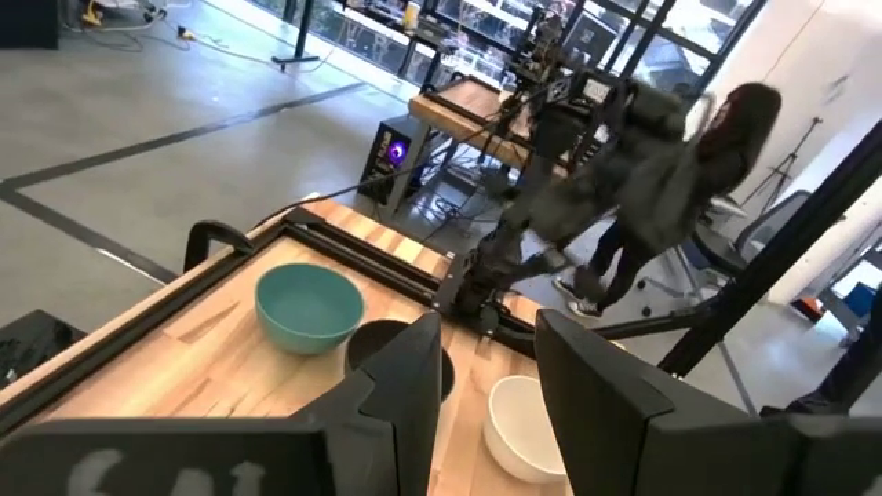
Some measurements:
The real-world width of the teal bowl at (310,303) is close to 143 millimeters.
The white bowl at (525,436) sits 642 millimeters from the camera.
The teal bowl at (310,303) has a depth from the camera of 662 millimeters.
